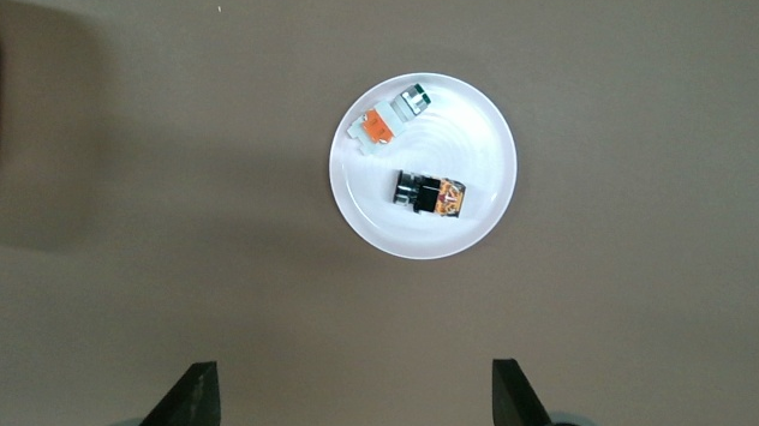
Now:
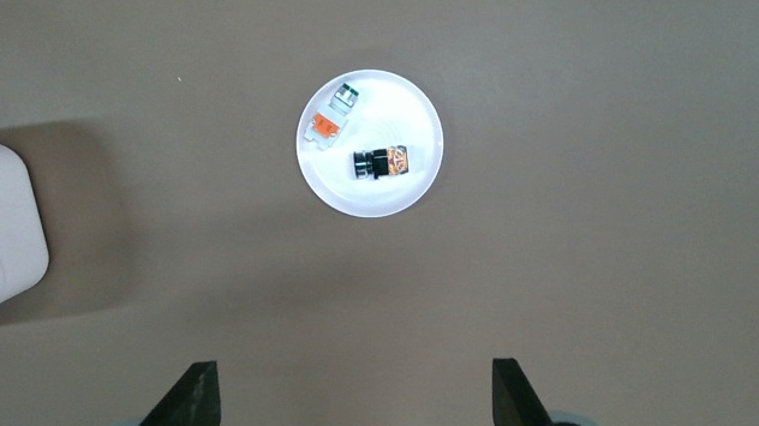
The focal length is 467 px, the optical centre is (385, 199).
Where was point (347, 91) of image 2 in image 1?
[418, 95]
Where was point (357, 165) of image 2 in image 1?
[399, 187]
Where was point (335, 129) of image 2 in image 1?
[388, 135]
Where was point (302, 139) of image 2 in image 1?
[342, 134]
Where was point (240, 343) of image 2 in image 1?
[188, 344]
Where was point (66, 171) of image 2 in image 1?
[46, 71]
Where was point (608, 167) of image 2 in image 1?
[690, 289]
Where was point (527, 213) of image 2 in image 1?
[577, 309]
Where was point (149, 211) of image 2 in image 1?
[131, 154]
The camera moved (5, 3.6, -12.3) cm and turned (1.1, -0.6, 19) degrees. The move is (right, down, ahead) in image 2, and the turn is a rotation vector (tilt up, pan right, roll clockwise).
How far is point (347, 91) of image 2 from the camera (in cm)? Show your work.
Same point in image 1: (418, 95)
Lens distortion: small
Corrected for the turn = (418, 95) rotated by (-1.1, 0.6, -19) degrees = (389, 98)
Disparity in x = 389 - 347 = 42 px
Pixels from centre = 389 - 385 = 4 px
Depth = (focal length * move right - pixels from centre * move ahead) / disparity = (467 * 5 - 4 * (-12.3)) / 42 = (2335 - (-49.2)) / 42 = 2384.2 / 42 = 56.8 cm
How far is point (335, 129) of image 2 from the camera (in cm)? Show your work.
Same point in image 1: (388, 135)
Lens distortion: small
Corrected for the turn = (388, 135) rotated by (-1.1, 0.6, -19) degrees = (373, 146)
Disparity in x = 373 - 335 = 38 px
Pixels from centre = 373 - 385 = -12 px
Depth = (focal length * move right - pixels from centre * move ahead) / disparity = (467 * 5 - (-12) * (-12.3)) / 38 = (2335 - 147.6) / 38 = 2187.4 / 38 = 57.6 cm
